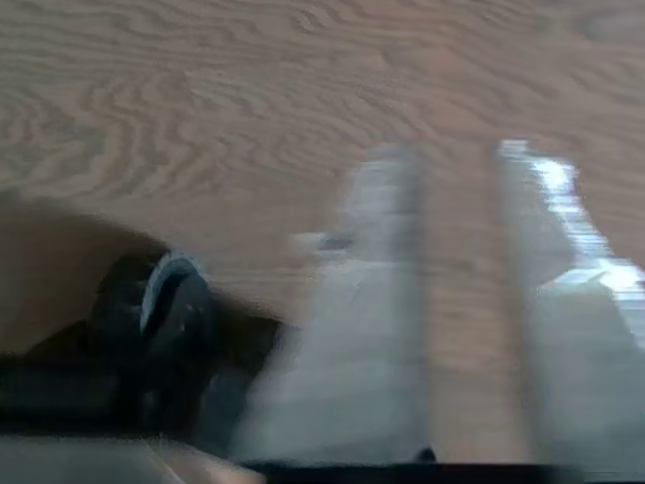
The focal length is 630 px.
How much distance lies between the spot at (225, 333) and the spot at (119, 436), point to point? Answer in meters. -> I get 0.290 meters.
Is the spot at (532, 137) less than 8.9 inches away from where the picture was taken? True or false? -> false
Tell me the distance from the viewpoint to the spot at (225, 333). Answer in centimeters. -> About 74.7 centimeters from the camera.
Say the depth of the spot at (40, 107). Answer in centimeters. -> Looks like 61.3 centimeters.
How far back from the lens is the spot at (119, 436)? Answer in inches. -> The depth is 18.1 inches.
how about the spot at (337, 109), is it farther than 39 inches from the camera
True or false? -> false
